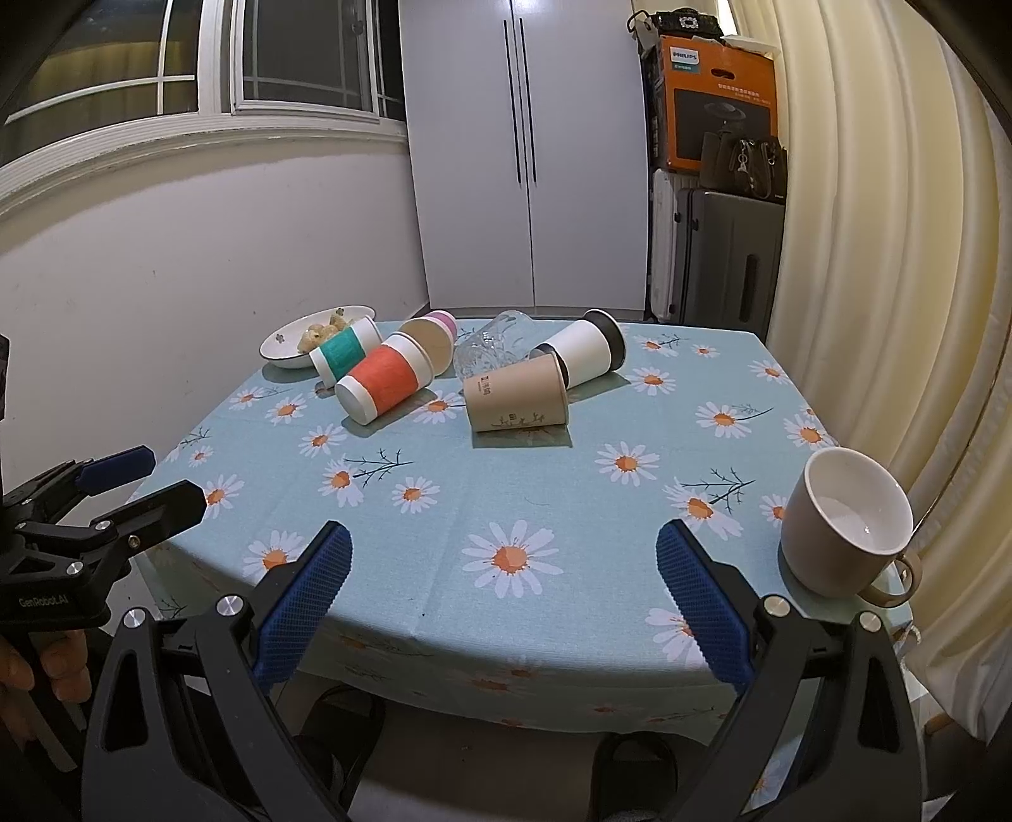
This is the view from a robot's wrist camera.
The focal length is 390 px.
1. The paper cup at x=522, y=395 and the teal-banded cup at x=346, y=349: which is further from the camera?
the teal-banded cup
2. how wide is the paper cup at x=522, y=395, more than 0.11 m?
no
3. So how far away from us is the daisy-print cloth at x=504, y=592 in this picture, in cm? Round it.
23 cm
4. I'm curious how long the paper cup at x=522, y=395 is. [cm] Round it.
9 cm
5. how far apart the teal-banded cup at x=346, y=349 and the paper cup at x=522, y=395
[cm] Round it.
25 cm
